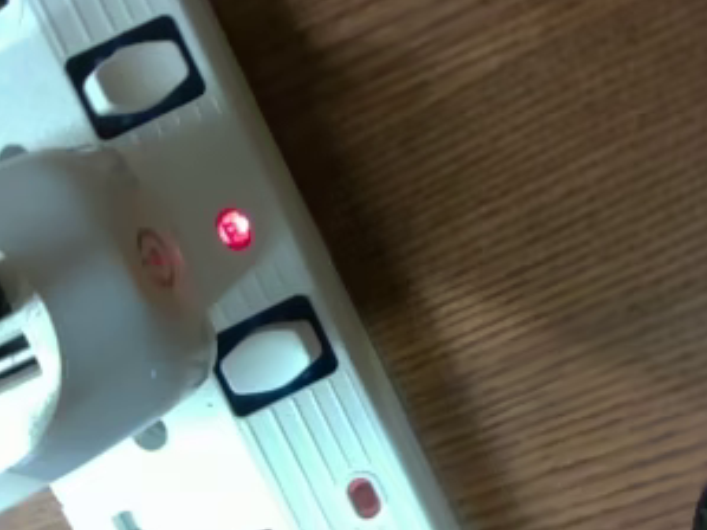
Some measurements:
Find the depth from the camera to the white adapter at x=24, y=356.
10.3cm from the camera.
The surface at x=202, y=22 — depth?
That's 13.4cm.
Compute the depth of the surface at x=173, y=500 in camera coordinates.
It's roughly 14.2cm from the lens.
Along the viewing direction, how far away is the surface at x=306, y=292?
Approximately 13.6cm.
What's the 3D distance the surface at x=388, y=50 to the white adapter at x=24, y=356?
My estimate is 8.3cm.
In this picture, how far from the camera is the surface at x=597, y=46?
The depth is 13.6cm.
